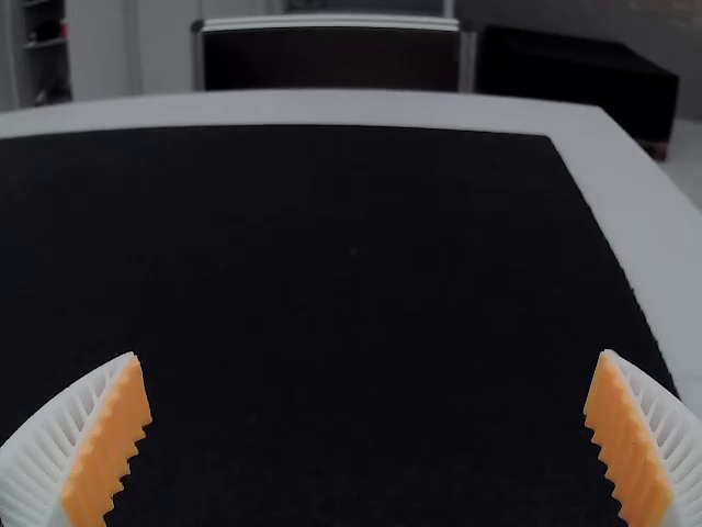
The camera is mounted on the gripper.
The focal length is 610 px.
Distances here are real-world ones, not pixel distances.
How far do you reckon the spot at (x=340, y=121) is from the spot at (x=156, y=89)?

312.6 cm

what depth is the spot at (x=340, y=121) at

88.4 cm

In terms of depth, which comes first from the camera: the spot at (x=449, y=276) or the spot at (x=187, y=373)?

The spot at (x=187, y=373)

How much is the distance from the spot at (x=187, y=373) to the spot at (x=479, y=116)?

69.3 cm

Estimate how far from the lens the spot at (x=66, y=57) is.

372.4 cm

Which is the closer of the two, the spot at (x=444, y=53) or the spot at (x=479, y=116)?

The spot at (x=479, y=116)

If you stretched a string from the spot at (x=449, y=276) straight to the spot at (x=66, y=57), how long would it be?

424.7 cm

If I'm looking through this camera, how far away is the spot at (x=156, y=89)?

356.4 cm

